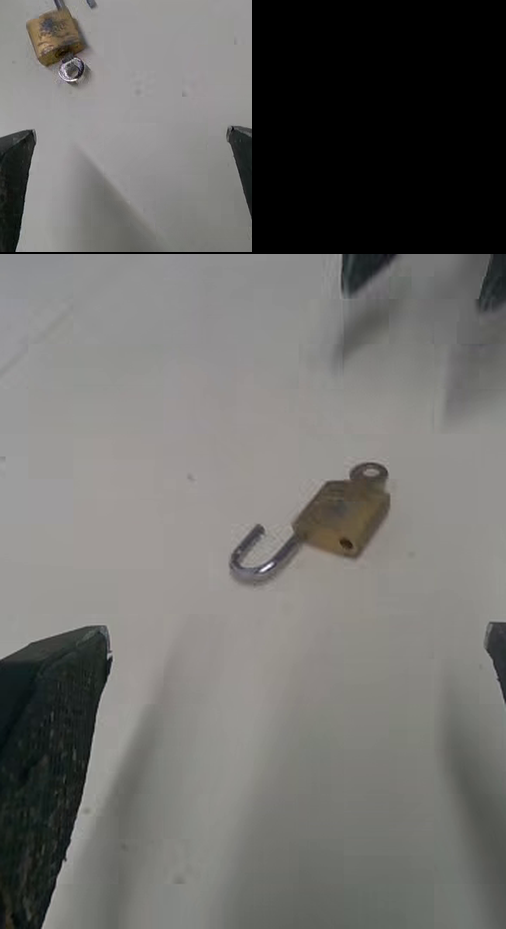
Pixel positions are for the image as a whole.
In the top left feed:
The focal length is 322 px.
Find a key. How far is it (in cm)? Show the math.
Pixel: (72, 68)
Opposite edges: (64, 81), (80, 58)
Size in the image = √((80 - 64)² + (81 - 58)²) = 28 px
Actual size ≈ 1.4 cm
Depth = focal length × actual size / size in the image = 322 × 1.4 / 28 = 16.1 cm
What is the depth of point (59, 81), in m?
0.159
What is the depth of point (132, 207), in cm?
13.2
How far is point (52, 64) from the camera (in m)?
0.164
